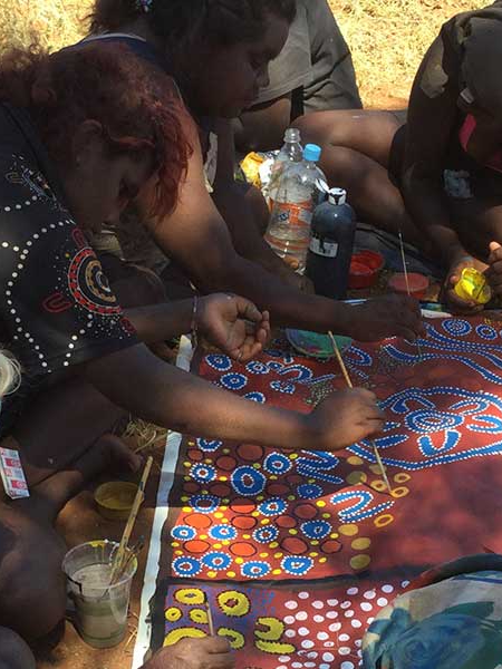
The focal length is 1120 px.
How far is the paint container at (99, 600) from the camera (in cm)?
270.5
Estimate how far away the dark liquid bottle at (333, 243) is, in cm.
402.0
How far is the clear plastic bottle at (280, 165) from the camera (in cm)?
428.5
